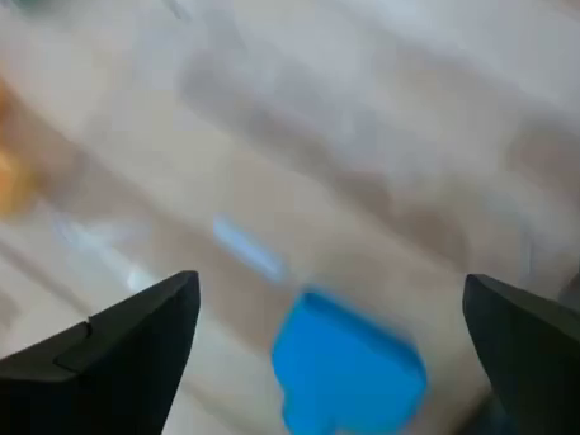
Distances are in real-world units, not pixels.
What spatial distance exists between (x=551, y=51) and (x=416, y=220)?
10.1 centimetres

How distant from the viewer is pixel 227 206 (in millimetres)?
218

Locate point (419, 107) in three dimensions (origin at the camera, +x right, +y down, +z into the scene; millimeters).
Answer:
(64, -54, 202)

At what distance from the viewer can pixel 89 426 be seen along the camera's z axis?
0.061 m

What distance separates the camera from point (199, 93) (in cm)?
21.8

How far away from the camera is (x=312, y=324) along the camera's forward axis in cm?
18.1

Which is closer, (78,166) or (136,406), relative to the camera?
(136,406)

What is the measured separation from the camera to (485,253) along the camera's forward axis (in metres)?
0.200

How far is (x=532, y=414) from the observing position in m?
0.080

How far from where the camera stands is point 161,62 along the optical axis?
0.220 metres

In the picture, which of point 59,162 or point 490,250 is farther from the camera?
point 59,162

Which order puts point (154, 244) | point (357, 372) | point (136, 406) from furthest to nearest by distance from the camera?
point (154, 244)
point (357, 372)
point (136, 406)

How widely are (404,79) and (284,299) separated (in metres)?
0.127

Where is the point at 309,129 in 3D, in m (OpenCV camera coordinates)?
(0.010, -0.045, 0.210)

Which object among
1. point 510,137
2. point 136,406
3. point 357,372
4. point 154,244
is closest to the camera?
point 136,406

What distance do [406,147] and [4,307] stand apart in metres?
0.244

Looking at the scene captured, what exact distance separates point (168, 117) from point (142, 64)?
0.032 meters

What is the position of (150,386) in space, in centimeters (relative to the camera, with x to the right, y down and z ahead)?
(-2.7, 3.2, 7.9)

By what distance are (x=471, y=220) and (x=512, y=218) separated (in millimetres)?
19

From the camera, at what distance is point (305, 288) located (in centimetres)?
21.4

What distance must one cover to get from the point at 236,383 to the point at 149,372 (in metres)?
0.156

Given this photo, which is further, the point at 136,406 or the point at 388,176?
the point at 388,176

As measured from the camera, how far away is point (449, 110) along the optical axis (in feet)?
0.657
